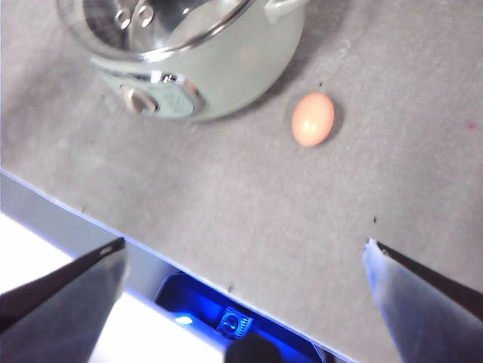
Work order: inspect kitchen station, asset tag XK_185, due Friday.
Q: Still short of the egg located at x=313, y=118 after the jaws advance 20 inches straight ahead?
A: No.
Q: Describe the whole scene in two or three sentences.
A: A pale, rounded pot-like appliance with a clear rim sits at the top left of a speckled grey surface, and a brown egg lies to its right. Two dark gripper fingers reach in from the lower left and lower right. Past the edge of the surface, at the bottom, there is a bright white area and something dark lit by blue light.
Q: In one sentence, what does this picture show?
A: A gripper's view looks down on a grey surface with a brown egg and a pale, pot-like appliance on it.
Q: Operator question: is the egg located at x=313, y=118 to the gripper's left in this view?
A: No.
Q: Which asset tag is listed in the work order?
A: The asset tag listed is XK_185.
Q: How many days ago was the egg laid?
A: Can't tell from the photo.
